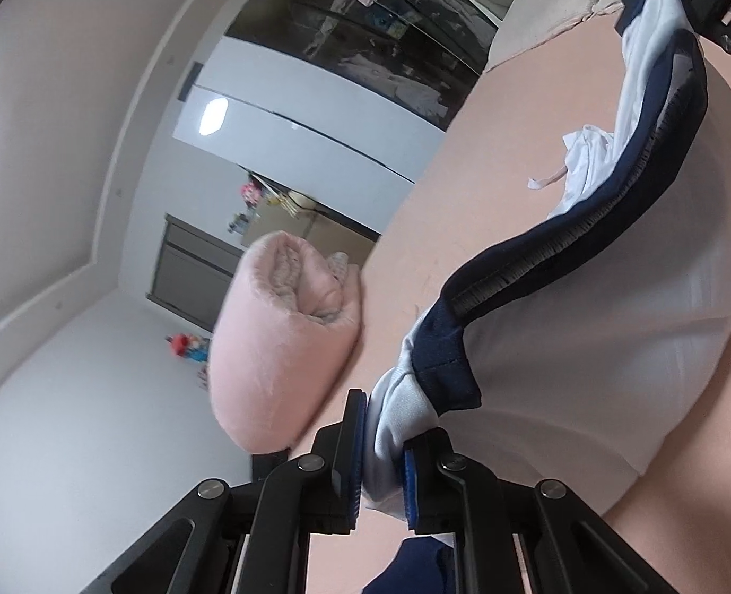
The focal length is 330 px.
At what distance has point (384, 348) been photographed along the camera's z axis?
0.645m

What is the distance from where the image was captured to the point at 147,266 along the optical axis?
2.453 m

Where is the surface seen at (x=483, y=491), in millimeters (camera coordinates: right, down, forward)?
(27, 44, 62)

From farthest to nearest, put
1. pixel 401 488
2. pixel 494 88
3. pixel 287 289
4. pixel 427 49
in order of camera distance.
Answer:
pixel 427 49, pixel 287 289, pixel 494 88, pixel 401 488

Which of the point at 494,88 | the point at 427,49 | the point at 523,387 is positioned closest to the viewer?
the point at 523,387

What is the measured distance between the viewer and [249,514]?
6.4cm

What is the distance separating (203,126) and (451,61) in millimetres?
1577

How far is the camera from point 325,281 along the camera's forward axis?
1.068 m

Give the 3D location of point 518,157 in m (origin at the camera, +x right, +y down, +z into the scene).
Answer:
(0.246, -0.232, 0.460)

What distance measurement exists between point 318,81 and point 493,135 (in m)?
1.468

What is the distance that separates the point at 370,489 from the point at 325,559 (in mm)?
504

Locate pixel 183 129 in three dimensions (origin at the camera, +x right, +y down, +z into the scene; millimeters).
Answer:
(-1167, -1080, 1670)

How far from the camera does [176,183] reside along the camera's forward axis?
214.2 cm

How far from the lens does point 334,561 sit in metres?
0.385

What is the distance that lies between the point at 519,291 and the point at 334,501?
79 millimetres

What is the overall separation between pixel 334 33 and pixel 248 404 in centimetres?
203.6

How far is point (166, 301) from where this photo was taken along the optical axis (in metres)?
2.610

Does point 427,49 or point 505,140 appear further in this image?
point 427,49

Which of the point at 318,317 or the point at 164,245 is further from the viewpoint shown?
the point at 164,245

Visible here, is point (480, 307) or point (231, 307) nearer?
point (480, 307)

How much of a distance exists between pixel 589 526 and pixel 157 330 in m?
3.141

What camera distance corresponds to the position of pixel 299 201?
1.852m

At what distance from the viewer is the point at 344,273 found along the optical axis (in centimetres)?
120.6
